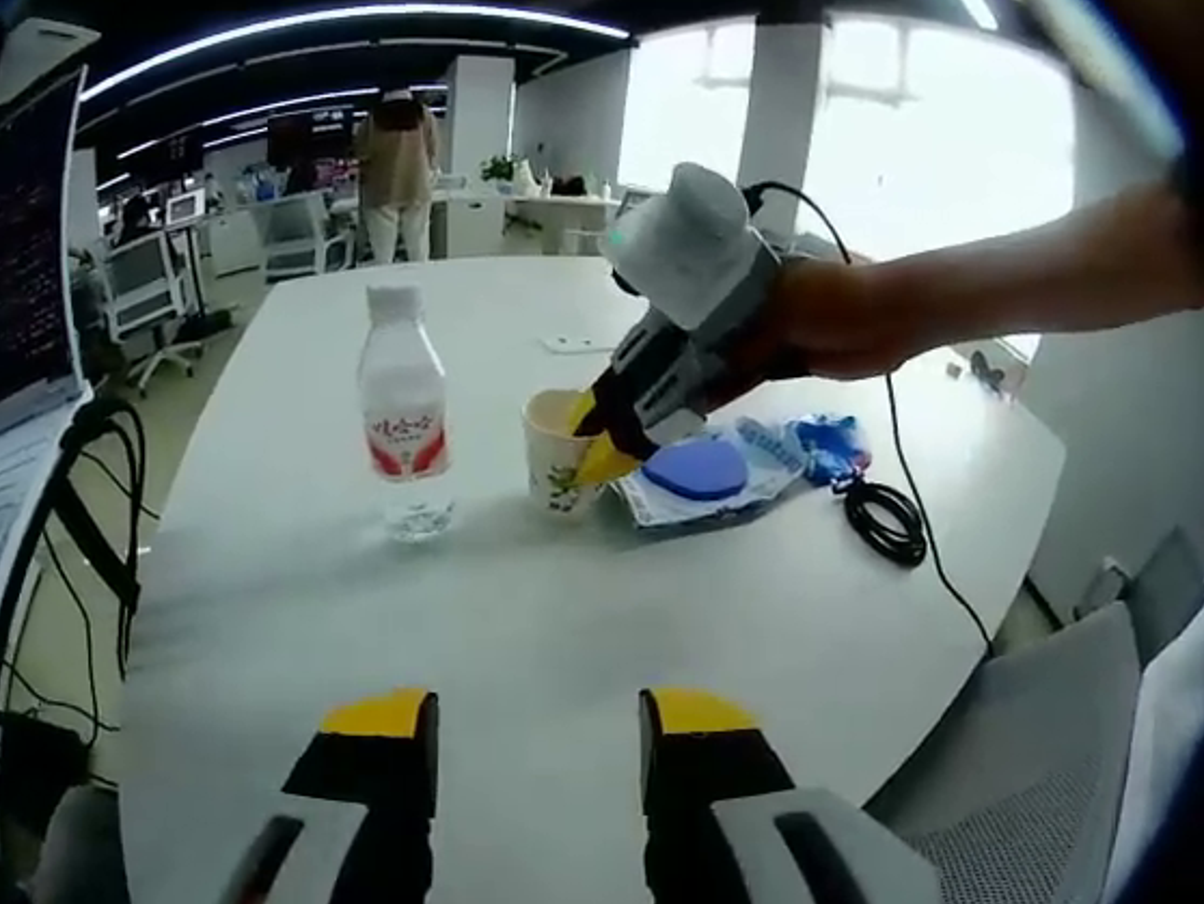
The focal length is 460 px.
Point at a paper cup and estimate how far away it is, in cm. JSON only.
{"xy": [559, 447], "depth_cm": 28.6}
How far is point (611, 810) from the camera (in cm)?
18.5
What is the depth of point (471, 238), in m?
2.81
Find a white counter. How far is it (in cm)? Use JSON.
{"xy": [484, 628], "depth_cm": 26.5}
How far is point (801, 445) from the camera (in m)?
0.42
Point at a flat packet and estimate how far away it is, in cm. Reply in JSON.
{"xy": [743, 482], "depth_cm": 37.5}
